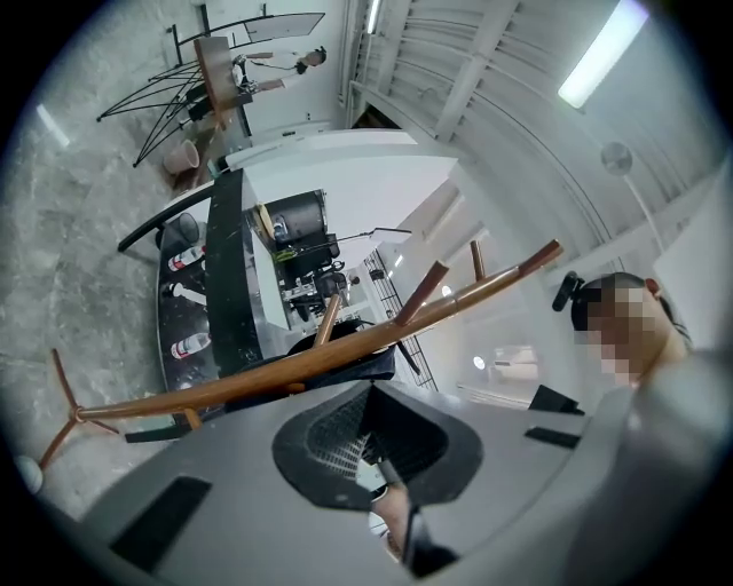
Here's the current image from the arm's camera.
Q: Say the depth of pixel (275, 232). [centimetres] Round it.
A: 98 cm
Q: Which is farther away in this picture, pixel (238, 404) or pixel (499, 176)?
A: pixel (499, 176)
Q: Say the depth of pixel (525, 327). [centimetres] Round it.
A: 370 cm
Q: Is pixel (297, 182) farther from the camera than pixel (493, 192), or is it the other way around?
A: pixel (493, 192)
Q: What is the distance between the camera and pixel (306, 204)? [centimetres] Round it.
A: 164 cm
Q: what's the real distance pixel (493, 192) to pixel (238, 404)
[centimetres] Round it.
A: 221 cm
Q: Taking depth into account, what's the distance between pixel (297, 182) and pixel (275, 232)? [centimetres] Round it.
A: 54 cm
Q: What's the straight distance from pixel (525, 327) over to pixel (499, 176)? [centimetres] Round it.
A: 420 cm
